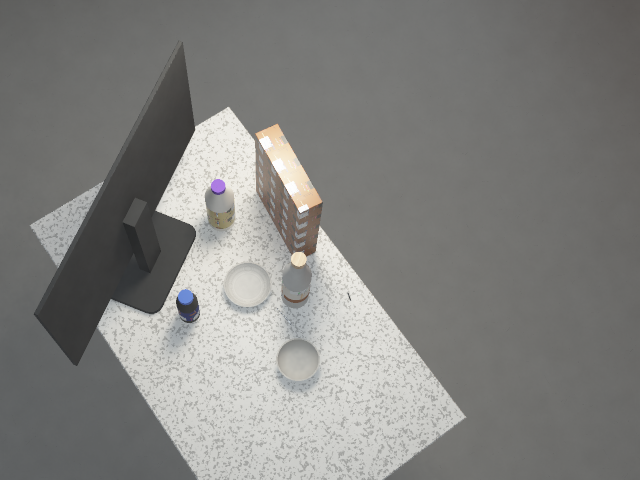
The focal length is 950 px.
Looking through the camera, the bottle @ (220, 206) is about 1.98 m away.
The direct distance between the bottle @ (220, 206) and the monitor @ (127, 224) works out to 0.24 m.
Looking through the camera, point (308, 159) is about 2.96 m away.
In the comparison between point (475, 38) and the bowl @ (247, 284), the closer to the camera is the bowl @ (247, 284).
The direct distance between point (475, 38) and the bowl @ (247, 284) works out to 1.50 m.
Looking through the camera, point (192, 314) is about 1.97 m away.
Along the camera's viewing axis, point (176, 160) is 2.01 m out.
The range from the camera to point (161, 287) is 2.04 m.
